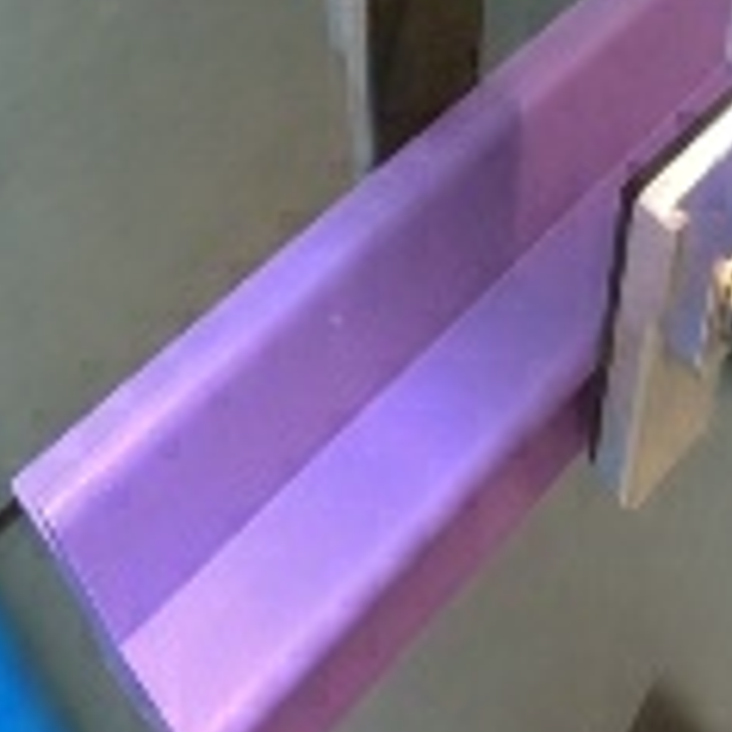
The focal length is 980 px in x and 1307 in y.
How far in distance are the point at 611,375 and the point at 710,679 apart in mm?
216

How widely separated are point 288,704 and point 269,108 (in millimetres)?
308

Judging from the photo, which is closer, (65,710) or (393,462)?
(393,462)

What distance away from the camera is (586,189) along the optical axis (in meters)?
0.156

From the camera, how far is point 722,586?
1.069ft

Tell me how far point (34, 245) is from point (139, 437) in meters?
0.268

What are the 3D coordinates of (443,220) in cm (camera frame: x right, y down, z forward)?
(1.1, -1.5, 13.8)

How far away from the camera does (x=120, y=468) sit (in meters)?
0.115

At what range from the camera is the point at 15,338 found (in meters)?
0.363

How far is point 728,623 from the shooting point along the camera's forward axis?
0.319 m

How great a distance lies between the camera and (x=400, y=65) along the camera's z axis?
148 mm

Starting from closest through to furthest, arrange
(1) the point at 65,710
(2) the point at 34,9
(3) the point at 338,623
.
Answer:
(3) the point at 338,623
(1) the point at 65,710
(2) the point at 34,9

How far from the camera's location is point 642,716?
0.899ft

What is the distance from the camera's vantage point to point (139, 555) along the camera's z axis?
0.388ft

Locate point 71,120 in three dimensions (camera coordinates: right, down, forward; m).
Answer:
(-0.105, -0.065, 0.370)

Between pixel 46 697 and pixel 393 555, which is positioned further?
pixel 46 697

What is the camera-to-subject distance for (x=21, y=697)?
27.7cm

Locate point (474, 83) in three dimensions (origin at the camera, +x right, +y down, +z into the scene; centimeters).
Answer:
(1.7, -3.3, 15.6)

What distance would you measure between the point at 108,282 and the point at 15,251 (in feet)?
0.107

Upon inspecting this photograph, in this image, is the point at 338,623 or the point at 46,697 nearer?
the point at 338,623

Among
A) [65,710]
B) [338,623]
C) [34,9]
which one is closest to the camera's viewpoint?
[338,623]

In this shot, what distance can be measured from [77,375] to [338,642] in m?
0.276
